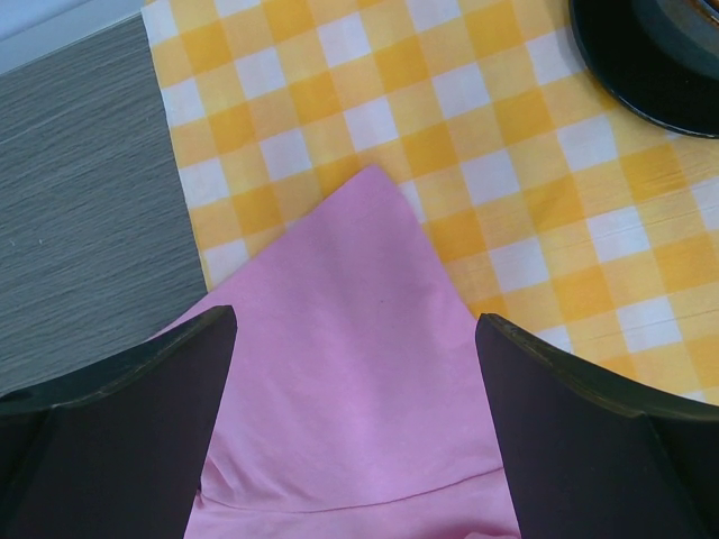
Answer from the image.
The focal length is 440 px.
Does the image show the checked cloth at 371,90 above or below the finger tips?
above
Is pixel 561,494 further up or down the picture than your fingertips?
down
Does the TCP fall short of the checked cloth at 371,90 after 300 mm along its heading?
no
